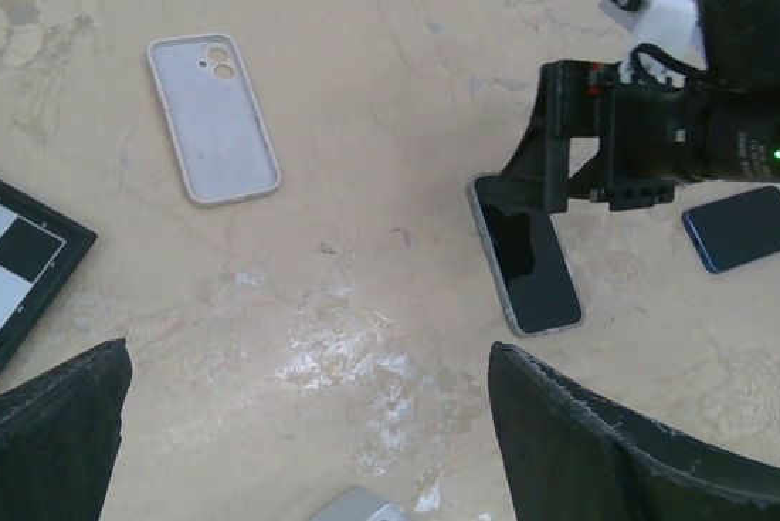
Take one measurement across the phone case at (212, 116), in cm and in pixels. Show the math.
Actual size ≈ 7.5 cm
Opposite edges: (171, 129), (257, 104)
Size in pixels = sqrt((257 - 171)^2 + (129 - 104)^2) = 90 px
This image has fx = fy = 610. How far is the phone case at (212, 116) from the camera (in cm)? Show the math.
Distance from the camera = focal length * actual size / size in pixels = 610 * 7.5 / 90 = 50.8 cm
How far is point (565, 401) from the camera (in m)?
0.102
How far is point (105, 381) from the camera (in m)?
0.131
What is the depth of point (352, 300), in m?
0.484
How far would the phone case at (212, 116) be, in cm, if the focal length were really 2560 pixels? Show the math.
Distance from the camera = focal length * actual size / size in pixels = 2560 * 7.5 / 90 = 213.3 cm
